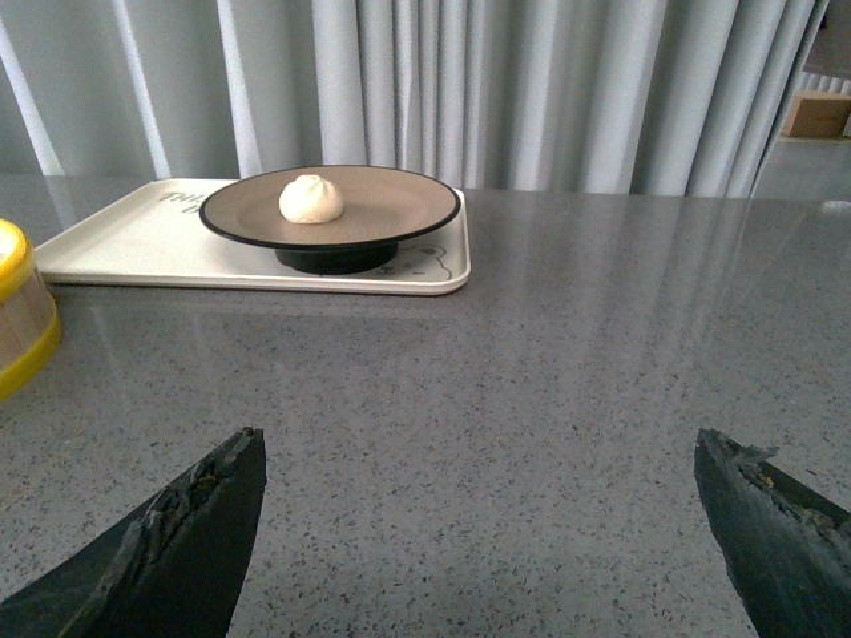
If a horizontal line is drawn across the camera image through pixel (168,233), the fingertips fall below it.
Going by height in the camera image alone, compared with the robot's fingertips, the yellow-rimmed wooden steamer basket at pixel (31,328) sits higher.
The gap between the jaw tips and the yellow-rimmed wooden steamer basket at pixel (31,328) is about 34 centimeters.
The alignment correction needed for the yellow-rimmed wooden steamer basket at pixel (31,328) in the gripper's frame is 25 centimeters left and 9 centimeters down.
